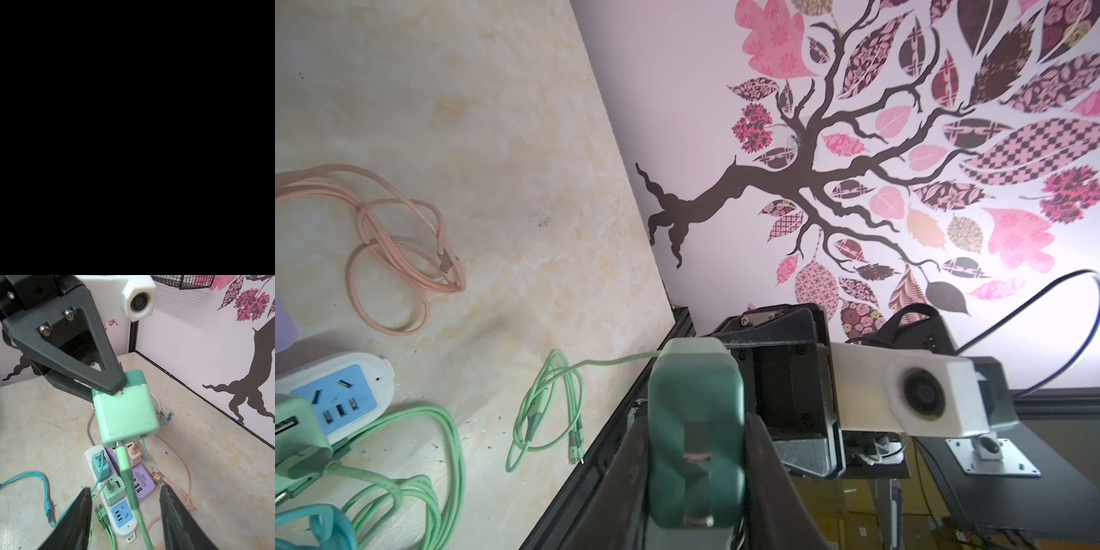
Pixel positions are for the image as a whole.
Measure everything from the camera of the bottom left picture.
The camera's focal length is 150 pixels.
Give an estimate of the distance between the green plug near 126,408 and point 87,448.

35.7 centimetres

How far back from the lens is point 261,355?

49.7 centimetres

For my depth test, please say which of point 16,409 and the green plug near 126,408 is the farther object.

point 16,409

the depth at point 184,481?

40.1 centimetres

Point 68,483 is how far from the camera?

35.6 centimetres

